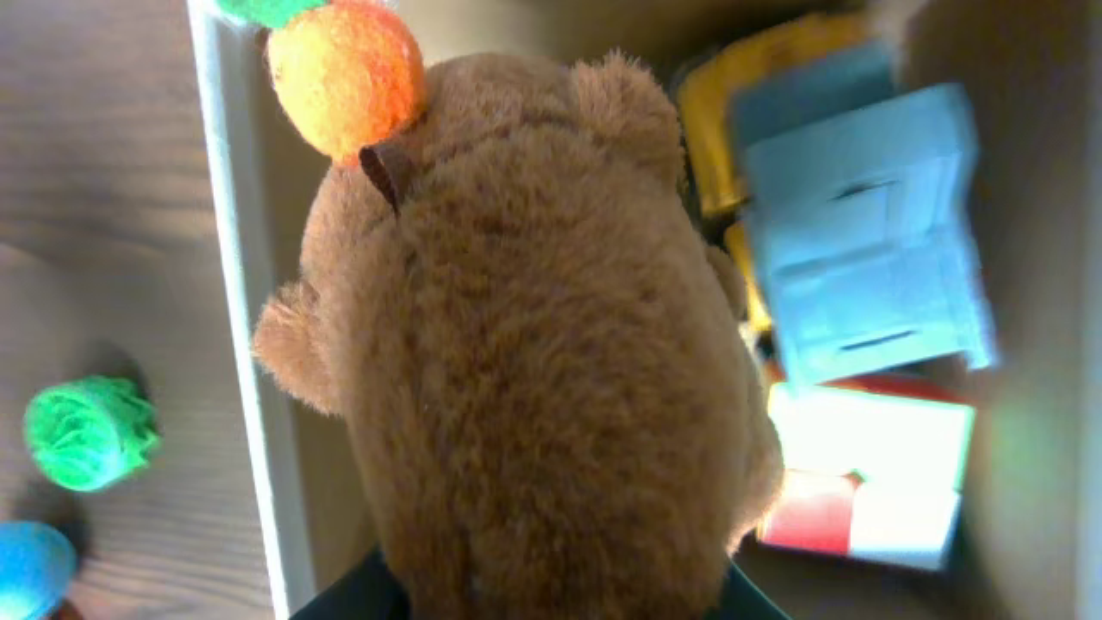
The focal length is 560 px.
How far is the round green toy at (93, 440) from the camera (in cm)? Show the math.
Physical span ≈ 5.2 cm
Edges: (77, 380), (106, 487)
Span in pixels = sqrt((106 - 77)^2 + (487 - 380)^2) = 111 px
Depth = focal length * physical span / span in pixels = 560 * 5.2 / 111 = 26.2 cm
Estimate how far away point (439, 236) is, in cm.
7.1
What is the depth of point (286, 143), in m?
0.144
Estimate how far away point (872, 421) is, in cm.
15.2
